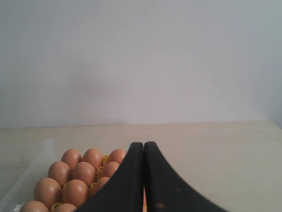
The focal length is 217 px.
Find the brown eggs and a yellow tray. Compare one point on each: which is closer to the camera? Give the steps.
Brown eggs: pixel (75, 192), depth: about 34.3 cm
Yellow tray: pixel (100, 171), depth: about 42.0 cm
Comparison: 34.3 < 42.0
Closer to the camera: brown eggs
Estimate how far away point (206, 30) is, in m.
0.623
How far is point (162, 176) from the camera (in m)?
0.081
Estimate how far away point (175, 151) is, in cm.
56.9
